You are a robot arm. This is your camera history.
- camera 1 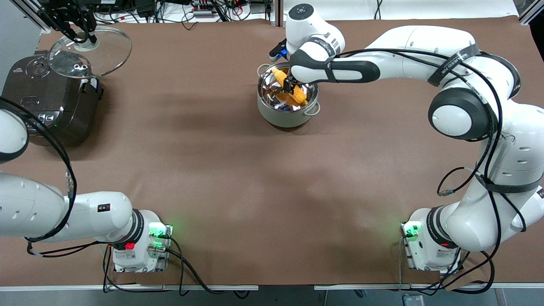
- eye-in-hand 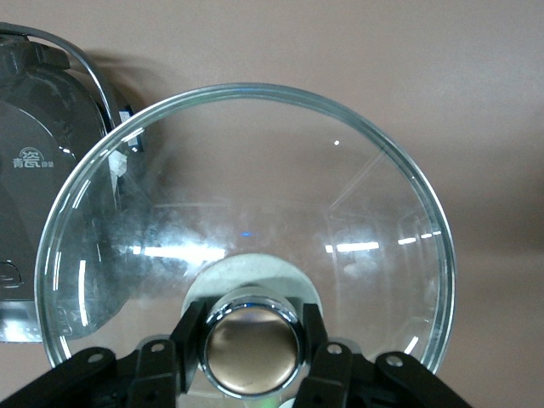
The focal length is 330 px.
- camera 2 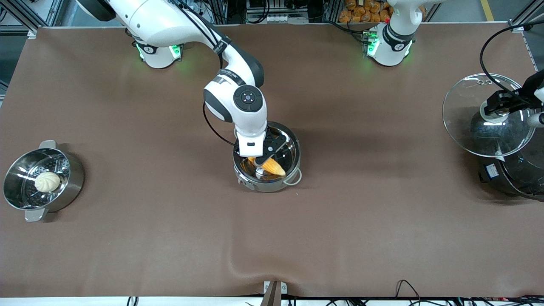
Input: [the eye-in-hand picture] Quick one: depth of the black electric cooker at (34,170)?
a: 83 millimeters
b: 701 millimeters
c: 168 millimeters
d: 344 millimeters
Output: d
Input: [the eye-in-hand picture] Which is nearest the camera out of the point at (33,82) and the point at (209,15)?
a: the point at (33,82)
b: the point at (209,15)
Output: a
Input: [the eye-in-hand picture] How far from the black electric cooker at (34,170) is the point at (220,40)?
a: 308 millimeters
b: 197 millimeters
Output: a
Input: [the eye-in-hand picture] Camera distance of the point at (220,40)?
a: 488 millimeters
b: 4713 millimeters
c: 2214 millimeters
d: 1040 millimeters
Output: a
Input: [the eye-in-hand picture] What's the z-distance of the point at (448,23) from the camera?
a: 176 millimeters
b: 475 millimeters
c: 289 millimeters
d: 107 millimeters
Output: b
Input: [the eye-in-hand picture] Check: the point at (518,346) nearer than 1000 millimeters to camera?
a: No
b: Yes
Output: b
